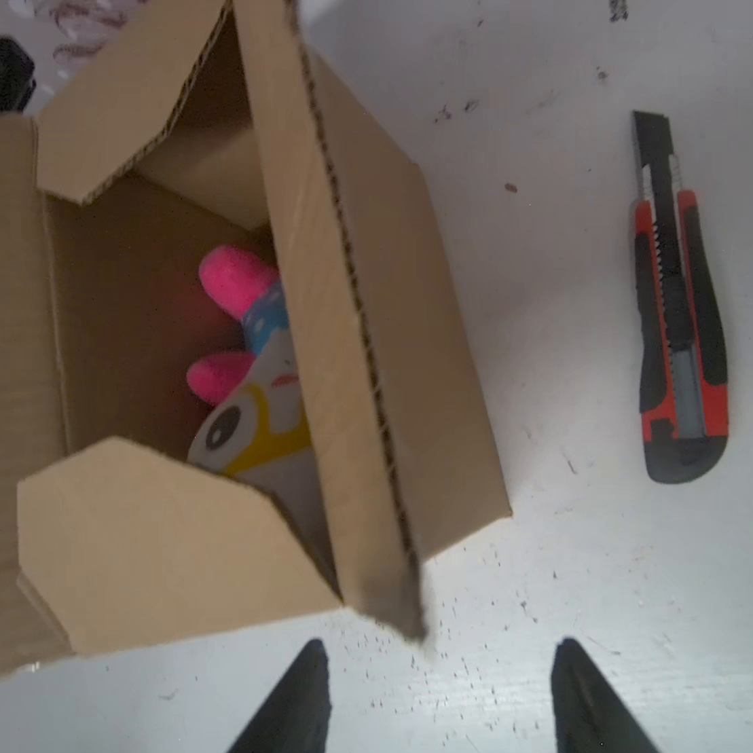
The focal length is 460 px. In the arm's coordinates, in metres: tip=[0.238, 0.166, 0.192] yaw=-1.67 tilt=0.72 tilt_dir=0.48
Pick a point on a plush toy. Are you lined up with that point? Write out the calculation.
Plush toy: at (252, 445)
Where the gripper would land, going straight down: (579, 532)
Offset right in the picture ≈ -0.104 m
Offset up in the picture ≈ 0.044 m
Picture right, in the arm's axes = (cos(yaw), sin(yaw)) = (cos(-1.67), sin(-1.67)) = (-0.099, -0.995)
Picture up, in the arm's axes = (-sin(yaw), cos(yaw)) = (0.995, -0.099)
Move = offset right × picture right + offset up × picture up = -0.104 × (-0.099, -0.995) + 0.044 × (0.995, -0.099) = (0.054, 0.099) m
Goal = tip + move = (0.238, 0.166) + (0.054, 0.099) = (0.292, 0.265) m
Length of the move = √(0.054² + 0.099²) = 0.113 m
Lined up (within 0.02 m)? 0.113 ≥ 0.02, so no
